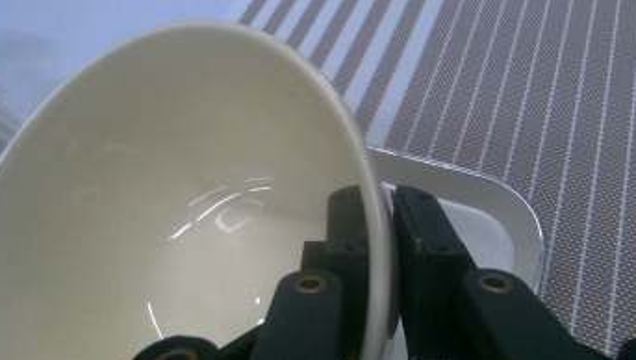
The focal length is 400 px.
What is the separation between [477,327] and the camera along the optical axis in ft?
0.198

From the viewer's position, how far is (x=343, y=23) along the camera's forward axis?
0.272 meters

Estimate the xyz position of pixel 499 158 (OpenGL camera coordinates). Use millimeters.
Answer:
(91, 11, -197)

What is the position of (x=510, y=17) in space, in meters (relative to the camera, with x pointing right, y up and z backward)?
(0.119, 0.100, -0.244)

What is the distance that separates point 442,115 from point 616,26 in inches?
4.63

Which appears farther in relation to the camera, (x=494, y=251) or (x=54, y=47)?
(x=54, y=47)

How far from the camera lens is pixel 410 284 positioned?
75 millimetres

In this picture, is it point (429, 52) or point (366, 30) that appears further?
point (366, 30)

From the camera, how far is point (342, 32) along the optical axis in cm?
26.7

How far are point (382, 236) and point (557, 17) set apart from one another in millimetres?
233

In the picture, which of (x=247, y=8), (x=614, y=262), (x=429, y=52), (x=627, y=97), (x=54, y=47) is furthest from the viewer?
(x=54, y=47)

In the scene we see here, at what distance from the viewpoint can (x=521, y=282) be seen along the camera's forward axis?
0.066 metres

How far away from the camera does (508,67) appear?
0.738ft

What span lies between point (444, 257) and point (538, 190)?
141 millimetres

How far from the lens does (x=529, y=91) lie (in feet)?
0.700

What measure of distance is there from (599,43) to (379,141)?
0.455ft

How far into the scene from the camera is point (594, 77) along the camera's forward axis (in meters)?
0.210

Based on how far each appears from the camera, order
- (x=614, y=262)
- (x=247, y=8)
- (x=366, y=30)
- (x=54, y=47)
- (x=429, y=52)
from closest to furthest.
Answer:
(x=614, y=262) → (x=429, y=52) → (x=366, y=30) → (x=247, y=8) → (x=54, y=47)

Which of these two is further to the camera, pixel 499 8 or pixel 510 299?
pixel 499 8

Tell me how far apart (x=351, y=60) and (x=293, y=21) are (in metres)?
0.060

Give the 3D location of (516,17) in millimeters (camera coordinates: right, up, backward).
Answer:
(122, 100, -243)

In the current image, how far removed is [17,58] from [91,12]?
0.217 ft

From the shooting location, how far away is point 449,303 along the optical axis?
0.072m
